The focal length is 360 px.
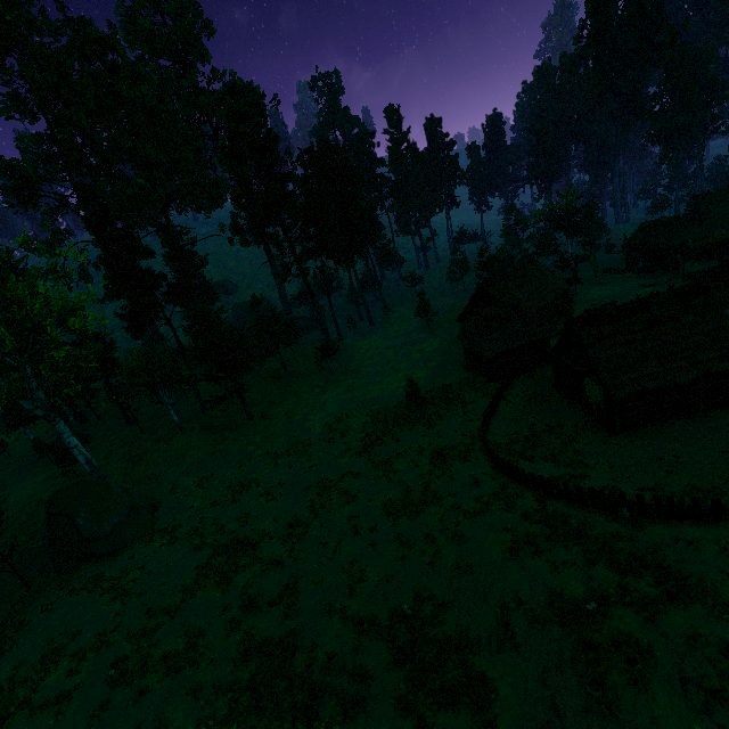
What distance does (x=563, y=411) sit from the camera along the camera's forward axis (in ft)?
98.9

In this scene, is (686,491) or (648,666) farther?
(686,491)

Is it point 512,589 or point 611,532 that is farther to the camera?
point 611,532

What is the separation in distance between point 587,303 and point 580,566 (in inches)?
1692

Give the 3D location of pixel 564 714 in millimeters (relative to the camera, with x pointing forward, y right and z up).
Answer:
(11812, 6478, -11351)

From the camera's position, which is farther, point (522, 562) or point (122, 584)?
point (122, 584)

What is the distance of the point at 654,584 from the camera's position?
13.6m

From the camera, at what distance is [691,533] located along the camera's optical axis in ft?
49.9

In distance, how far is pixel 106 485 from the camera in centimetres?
3116

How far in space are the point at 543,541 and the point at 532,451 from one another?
36.2 feet

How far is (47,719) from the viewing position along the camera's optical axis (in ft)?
55.5

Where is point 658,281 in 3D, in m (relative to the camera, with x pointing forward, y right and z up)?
(48.00, 38.78, 10.88)

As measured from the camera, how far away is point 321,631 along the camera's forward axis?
17312mm

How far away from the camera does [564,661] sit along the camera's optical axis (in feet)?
41.9

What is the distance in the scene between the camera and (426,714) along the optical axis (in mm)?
13266

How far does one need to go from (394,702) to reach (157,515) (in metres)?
25.6

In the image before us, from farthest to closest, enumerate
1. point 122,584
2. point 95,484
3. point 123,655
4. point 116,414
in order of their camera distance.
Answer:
point 116,414, point 95,484, point 122,584, point 123,655

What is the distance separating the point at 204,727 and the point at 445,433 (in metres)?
22.2

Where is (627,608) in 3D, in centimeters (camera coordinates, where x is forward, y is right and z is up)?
(1314, 947, -881)

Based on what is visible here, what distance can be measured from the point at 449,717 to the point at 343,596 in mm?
7130

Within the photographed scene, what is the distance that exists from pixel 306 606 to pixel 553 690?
37.5ft

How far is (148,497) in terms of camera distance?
32156 mm

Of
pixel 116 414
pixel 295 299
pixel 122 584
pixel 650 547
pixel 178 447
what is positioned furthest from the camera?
pixel 295 299
